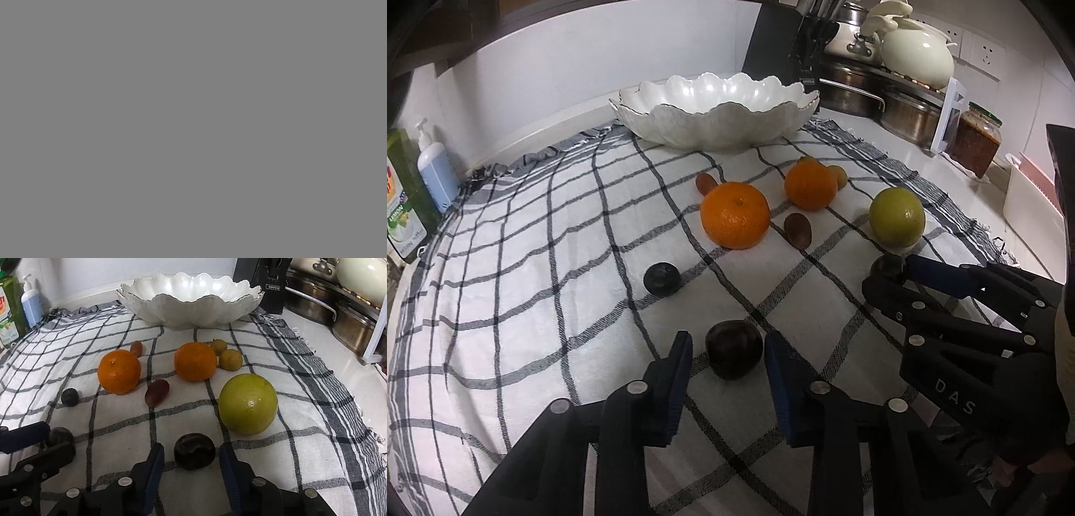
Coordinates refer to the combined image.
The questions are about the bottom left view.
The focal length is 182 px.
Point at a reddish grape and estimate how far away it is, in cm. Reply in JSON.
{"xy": [157, 391], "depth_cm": 16.9}
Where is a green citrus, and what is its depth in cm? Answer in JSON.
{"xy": [247, 403], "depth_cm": 12.3}
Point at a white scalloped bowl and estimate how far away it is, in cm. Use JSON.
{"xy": [189, 313], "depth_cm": 23.9}
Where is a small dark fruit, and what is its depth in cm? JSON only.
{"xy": [69, 397], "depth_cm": 16.4}
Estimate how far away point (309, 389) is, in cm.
19.0
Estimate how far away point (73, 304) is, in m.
0.40
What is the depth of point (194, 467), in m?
0.12
